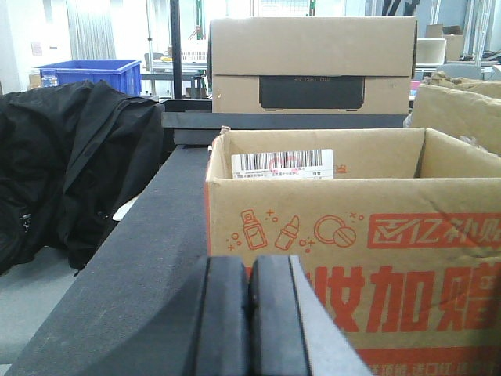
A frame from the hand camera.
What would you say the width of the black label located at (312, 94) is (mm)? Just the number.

74

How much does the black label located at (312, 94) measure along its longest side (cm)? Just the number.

24.5

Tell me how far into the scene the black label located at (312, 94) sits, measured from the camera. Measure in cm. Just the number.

91.6

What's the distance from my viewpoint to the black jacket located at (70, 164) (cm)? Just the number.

102.4

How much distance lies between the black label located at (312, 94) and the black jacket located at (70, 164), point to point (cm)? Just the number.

64.8

